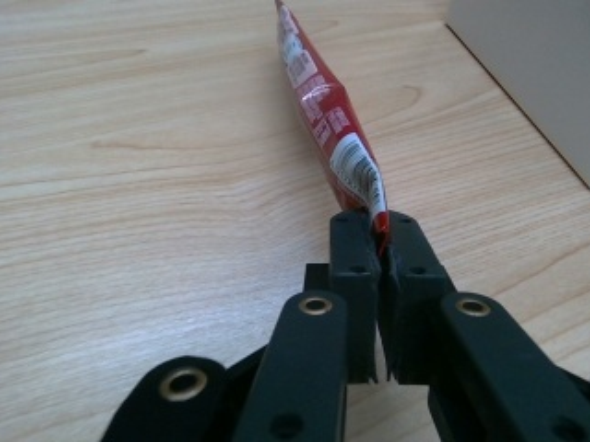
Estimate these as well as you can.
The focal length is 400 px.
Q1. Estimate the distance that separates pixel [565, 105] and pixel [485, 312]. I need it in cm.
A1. 12.8 centimetres or so.

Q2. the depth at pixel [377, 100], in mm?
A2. 178 millimetres.

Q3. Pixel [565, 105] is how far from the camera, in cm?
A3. It's 15.1 centimetres away.

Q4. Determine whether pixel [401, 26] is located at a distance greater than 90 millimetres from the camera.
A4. yes

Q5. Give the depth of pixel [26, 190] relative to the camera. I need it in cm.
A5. Roughly 14.8 centimetres.

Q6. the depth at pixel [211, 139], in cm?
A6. About 16.3 centimetres.

